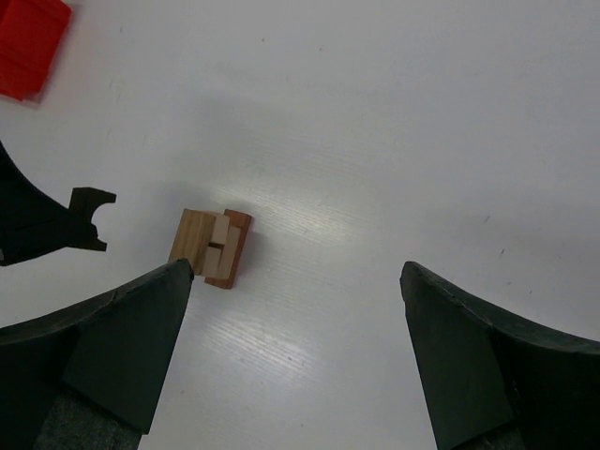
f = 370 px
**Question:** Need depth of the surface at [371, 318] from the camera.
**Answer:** It's about 38.1 centimeters away.

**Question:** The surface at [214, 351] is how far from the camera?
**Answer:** I'd say 42.1 centimeters.

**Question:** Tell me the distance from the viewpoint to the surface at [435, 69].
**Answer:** It's roughly 40.8 centimeters from the lens.

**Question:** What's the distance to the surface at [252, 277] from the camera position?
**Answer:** Somewhere near 42.4 centimeters.

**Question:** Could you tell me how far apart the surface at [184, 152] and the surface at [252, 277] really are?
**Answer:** My estimate is 19.1 centimeters.

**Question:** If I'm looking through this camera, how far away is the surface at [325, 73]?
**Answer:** About 44.4 centimeters from the camera.

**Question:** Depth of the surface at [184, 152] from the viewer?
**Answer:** Estimated at 47.9 centimeters.

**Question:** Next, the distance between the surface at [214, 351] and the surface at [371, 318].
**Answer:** The distance is about 18.5 centimeters.

